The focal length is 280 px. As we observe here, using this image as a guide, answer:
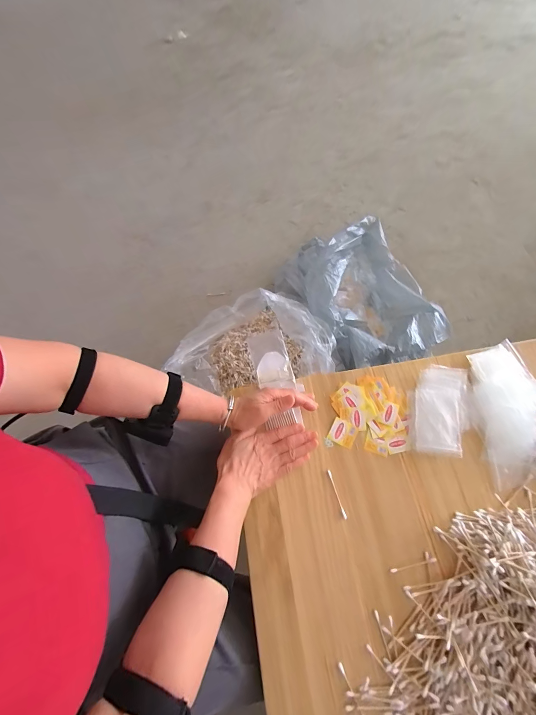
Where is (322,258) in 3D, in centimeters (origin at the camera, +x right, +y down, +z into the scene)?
(17.4, -31.7, 91.6)

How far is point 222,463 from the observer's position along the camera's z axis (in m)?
0.40

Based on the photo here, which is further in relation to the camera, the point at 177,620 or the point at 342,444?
the point at 342,444

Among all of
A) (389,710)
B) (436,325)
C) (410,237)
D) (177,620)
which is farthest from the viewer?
(410,237)

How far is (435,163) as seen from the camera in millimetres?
1278

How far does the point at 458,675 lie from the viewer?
350 mm

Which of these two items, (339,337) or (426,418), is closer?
(426,418)

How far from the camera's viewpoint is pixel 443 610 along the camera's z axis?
0.38 meters

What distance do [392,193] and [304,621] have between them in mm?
1432

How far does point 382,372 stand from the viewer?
49.7cm

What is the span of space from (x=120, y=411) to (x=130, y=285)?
1.03 meters

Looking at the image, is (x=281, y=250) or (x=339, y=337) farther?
(x=281, y=250)

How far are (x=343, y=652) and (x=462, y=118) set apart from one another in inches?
78.43

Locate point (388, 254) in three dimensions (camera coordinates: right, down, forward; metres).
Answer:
(0.428, -0.365, 1.009)

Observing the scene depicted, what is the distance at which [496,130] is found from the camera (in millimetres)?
1320

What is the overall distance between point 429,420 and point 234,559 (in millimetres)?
349

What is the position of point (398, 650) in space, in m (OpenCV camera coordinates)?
(0.168, 0.378, 0.366)

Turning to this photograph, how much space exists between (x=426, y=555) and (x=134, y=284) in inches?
50.54

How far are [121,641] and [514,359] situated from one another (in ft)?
2.08

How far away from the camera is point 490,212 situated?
44.59 inches

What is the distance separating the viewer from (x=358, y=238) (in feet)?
3.15

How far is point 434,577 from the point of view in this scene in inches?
15.53

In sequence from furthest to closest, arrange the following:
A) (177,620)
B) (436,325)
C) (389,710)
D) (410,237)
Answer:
(410,237) → (436,325) → (389,710) → (177,620)
